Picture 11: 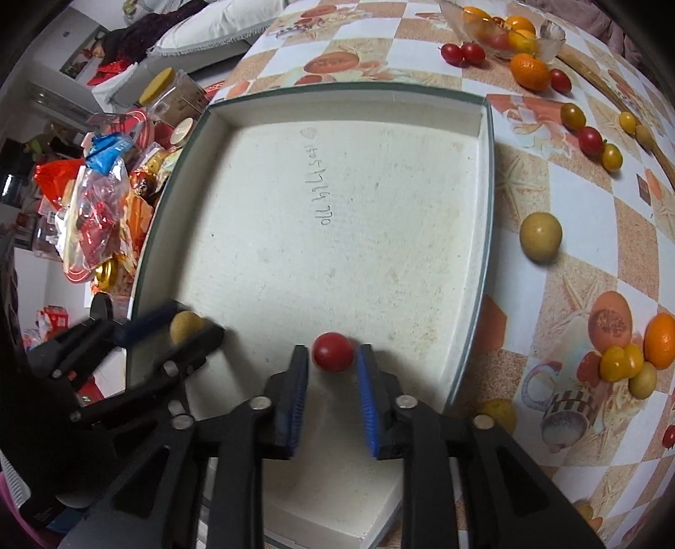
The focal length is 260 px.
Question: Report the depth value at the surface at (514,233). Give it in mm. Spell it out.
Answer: One hundred seventeen millimetres.

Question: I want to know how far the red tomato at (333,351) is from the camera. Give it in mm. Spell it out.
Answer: One hundred sixteen millimetres.

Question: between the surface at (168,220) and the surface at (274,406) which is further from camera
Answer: The surface at (168,220).

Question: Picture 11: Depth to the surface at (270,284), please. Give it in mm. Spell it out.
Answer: One hundred fifty-three millimetres.

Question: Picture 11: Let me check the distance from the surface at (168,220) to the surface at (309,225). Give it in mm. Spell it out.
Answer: One hundred twenty millimetres.

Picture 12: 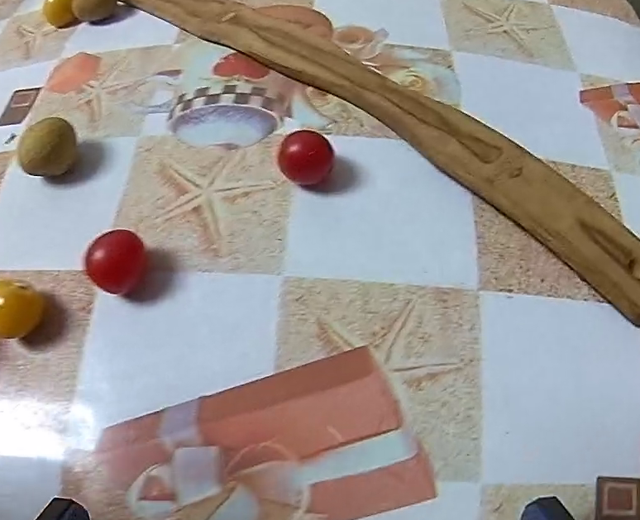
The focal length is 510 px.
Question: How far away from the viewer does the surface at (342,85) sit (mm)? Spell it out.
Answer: Two hundred one millimetres.

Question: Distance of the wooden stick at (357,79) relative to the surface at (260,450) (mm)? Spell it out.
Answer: One hundred forty-seven millimetres.

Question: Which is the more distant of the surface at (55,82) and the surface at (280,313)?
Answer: The surface at (55,82).

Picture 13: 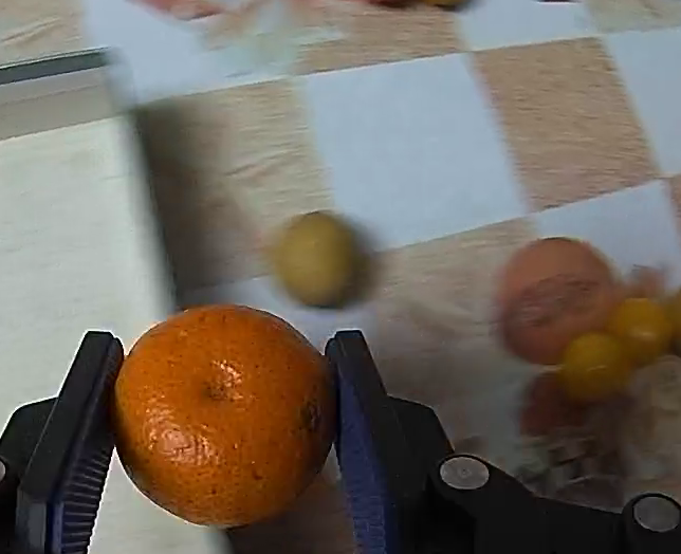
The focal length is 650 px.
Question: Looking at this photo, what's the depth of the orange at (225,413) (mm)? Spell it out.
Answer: Ninety-seven millimetres.

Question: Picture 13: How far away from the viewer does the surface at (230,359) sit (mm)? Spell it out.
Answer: One hundred millimetres.

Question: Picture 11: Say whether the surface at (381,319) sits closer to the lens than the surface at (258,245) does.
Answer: Yep.

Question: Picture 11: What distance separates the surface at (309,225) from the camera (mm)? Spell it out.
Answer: One hundred fifty millimetres.

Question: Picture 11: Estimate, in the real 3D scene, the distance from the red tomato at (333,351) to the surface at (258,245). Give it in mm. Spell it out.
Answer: Eighty-five millimetres.

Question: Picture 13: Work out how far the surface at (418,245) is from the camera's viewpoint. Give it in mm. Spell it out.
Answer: Two hundred four millimetres.

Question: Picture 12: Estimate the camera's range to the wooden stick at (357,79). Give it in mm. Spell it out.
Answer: Two hundred one millimetres.

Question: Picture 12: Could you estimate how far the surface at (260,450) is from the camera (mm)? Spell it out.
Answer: One hundred forty-two millimetres.

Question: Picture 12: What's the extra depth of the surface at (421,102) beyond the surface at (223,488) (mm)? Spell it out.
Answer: Fifty-eight millimetres.

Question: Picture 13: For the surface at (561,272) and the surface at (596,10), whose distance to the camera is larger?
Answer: The surface at (596,10).

